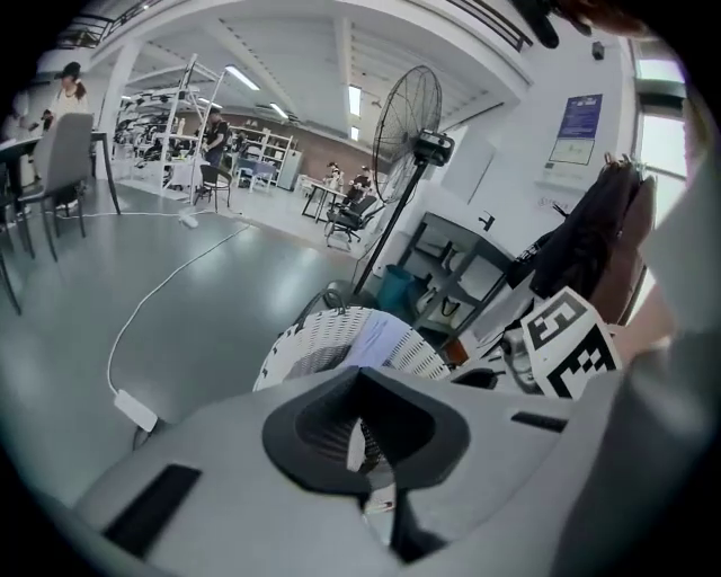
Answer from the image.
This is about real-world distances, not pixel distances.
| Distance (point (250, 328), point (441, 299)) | 94.3 cm |
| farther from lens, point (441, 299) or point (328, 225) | point (328, 225) |
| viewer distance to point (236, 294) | 75.2 cm |
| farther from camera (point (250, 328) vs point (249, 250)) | point (249, 250) |
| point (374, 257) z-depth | 98.9 cm |
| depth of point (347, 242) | 311.4 cm |
